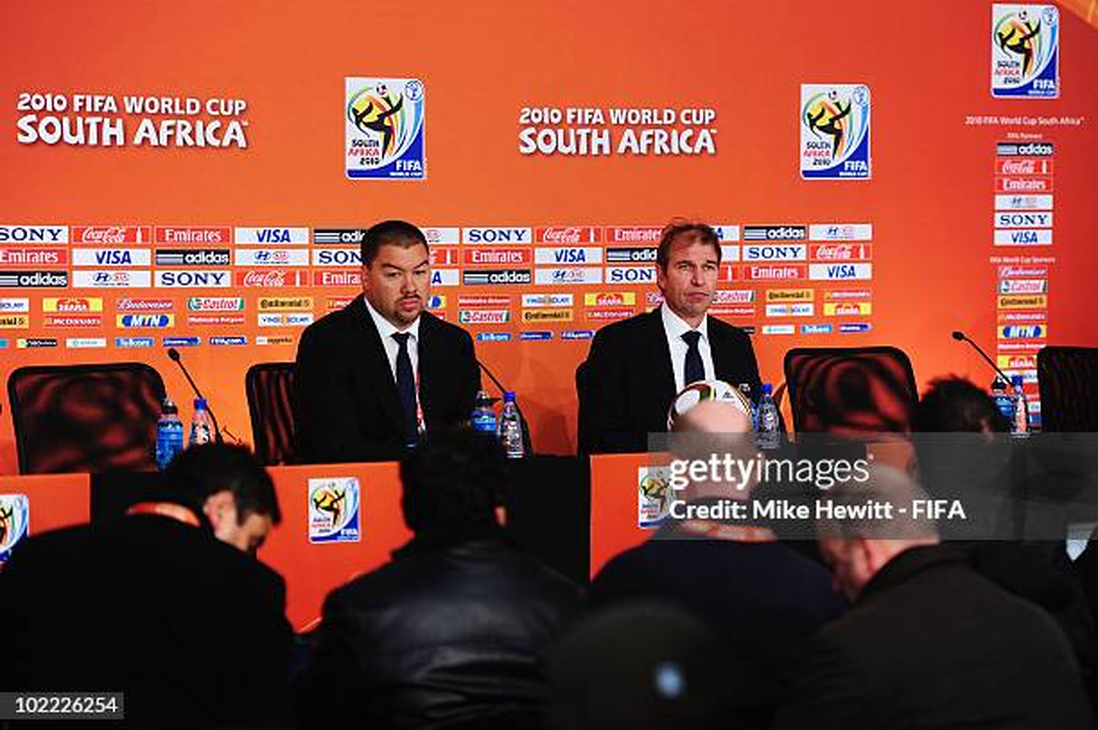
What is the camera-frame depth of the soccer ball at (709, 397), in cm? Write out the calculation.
Edge pixels: (669, 412), (752, 416)
Real size parallel to the image plane ≈ 24.4 cm
Size in the image = √((752 − 669)² + (416 − 412)²) = 83 px
Focal length ≈ 2920 px
Distance from the camera = focal length × real size / size in the image = 2920 × 24.4 / 83 = 858.4 cm
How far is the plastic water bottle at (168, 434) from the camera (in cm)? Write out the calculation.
Edge pixels: (165, 398), (165, 467)
Real size parallel to the image plane ≈ 21.8 cm
Size in the image = 467 − 398 = 69 px
Distance from the camera = focal length × real size / size in the image = 2920 × 21.8 / 69 = 922.6 cm
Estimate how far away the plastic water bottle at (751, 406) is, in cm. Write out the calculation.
Edge pixels: (739, 383), (758, 430)
Real size parallel to the image plane ≈ 16.6 cm
Size in the image = √((758 − 739)² + (430 − 383)²) = 51 px
Distance from the camera = focal length × real size / size in the image = 2920 × 16.6 / 51 = 950.4 cm
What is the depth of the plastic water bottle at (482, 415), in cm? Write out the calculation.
Edge pixels: (484, 390), (484, 432)
Real size parallel to the image plane ≈ 14.0 cm
Size in the image = 432 − 390 = 42 px
Distance from the camera = focal length × real size / size in the image = 2920 × 14.0 / 42 = 973.3 cm
